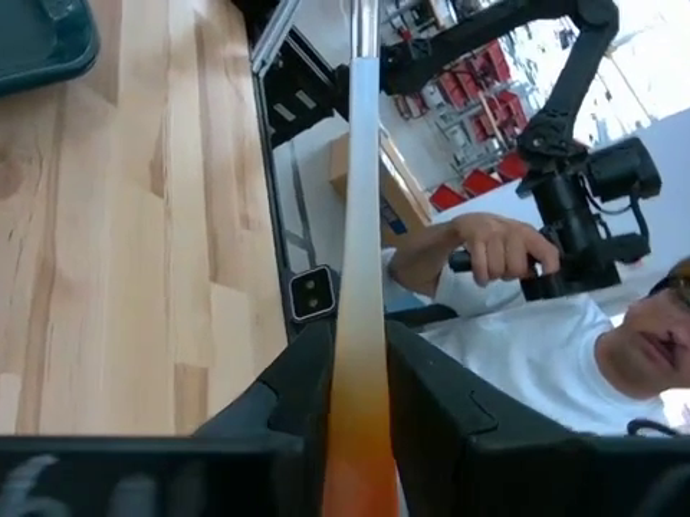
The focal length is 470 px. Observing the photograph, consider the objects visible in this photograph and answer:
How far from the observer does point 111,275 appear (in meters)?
0.279

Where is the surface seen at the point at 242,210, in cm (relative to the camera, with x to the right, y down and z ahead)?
(-9.7, -4.5, 43.5)

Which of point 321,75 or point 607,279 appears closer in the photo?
point 607,279

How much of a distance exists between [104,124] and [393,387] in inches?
12.57

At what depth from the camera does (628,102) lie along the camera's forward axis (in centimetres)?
374.5

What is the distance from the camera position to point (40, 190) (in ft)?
0.846

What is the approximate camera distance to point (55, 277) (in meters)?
0.246

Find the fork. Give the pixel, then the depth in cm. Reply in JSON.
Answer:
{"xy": [361, 259], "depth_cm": 10.0}

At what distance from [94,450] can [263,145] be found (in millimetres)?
515

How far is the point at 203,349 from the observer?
0.324 metres

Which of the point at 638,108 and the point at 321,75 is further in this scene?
the point at 638,108

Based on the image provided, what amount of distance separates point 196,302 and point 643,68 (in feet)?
14.529

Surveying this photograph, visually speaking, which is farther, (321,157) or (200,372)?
(321,157)

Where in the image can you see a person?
(572,361)

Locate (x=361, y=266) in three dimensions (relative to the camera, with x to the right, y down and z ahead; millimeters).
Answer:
(3, 2, 99)

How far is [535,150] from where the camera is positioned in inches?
22.58

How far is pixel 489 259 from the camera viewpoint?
522 millimetres

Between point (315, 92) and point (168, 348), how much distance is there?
1.906 ft

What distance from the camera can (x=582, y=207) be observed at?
54.8 centimetres
